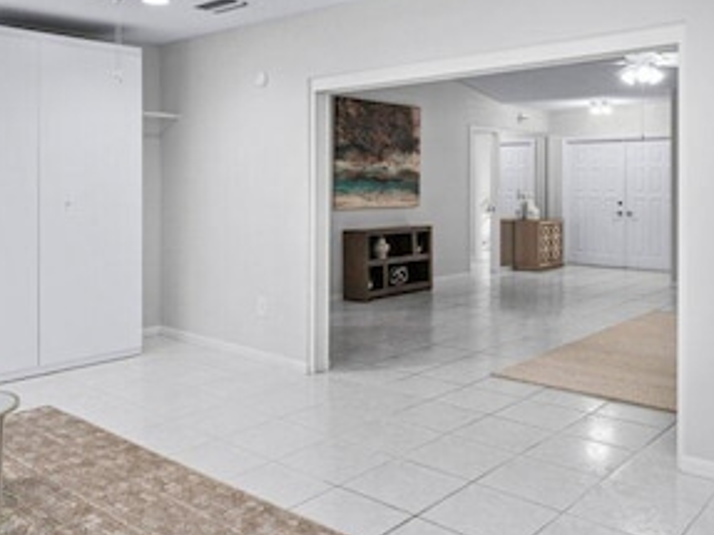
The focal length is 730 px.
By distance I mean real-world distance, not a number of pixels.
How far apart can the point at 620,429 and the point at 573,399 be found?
53 centimetres

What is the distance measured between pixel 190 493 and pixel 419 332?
11.6 feet

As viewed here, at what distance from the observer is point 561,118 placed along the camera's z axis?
11.5 m

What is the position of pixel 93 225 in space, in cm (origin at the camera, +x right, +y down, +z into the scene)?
(-188, -32, 527)

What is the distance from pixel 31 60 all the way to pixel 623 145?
28.4 feet

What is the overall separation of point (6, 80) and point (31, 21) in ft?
2.54

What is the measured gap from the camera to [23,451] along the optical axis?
12.1 ft

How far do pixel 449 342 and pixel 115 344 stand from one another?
8.48 ft

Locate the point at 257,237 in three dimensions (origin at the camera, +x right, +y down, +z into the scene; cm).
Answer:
(-74, -24, 545)

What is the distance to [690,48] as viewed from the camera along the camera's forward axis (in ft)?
10.6

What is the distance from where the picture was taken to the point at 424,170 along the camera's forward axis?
9051mm

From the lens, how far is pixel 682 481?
334 cm

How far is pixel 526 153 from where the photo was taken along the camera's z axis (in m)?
11.5

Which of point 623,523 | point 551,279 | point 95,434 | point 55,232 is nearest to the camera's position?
point 623,523

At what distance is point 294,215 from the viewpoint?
16.9ft

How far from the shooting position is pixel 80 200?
518 centimetres

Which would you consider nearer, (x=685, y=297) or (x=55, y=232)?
(x=685, y=297)

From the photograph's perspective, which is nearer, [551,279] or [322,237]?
[322,237]

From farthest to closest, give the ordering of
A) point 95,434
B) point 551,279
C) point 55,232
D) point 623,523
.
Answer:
point 551,279
point 55,232
point 95,434
point 623,523

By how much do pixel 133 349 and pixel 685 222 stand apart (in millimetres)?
3983

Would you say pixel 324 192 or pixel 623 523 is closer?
pixel 623 523

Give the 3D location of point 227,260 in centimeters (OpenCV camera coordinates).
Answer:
(-100, -8, 573)

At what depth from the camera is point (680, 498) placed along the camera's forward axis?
3161 millimetres
